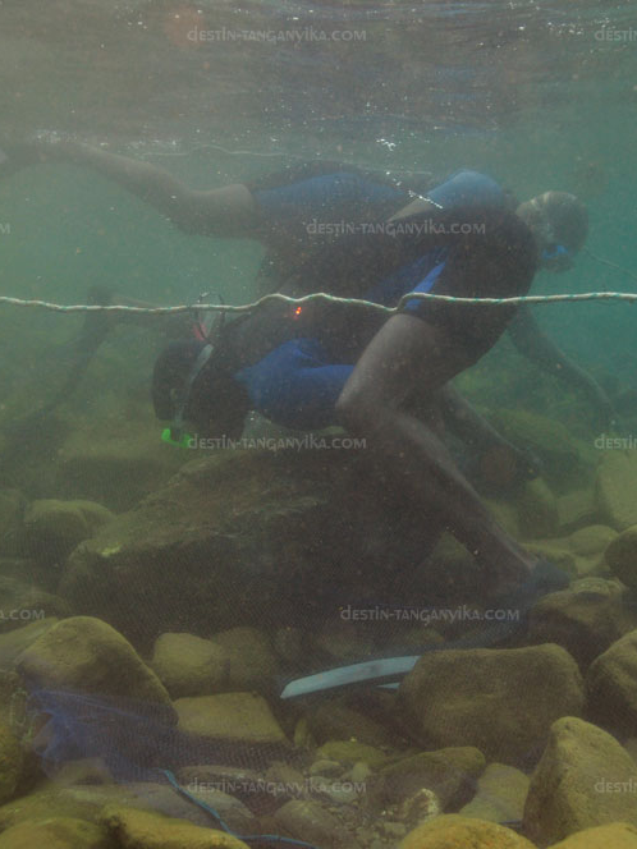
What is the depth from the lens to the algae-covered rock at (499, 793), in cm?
230.9
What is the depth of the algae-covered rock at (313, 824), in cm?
208.4
